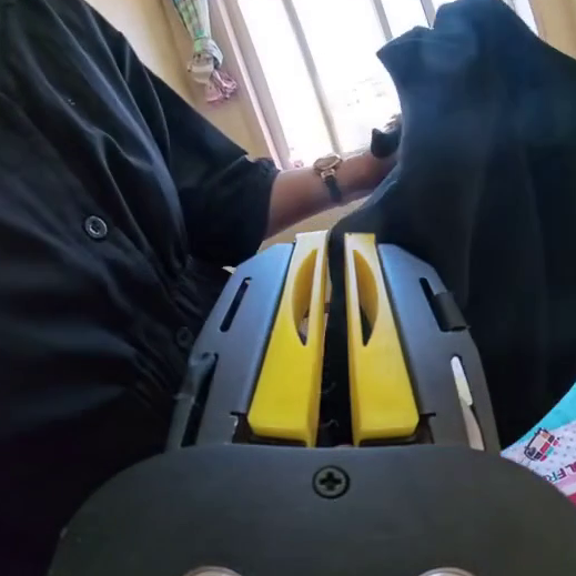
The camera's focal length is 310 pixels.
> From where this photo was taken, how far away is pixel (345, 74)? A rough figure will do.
1.6 m
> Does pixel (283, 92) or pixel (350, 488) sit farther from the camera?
Pixel (283, 92)
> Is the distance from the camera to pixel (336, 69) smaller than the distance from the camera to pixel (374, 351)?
No
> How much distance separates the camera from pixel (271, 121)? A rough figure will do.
1.8 m
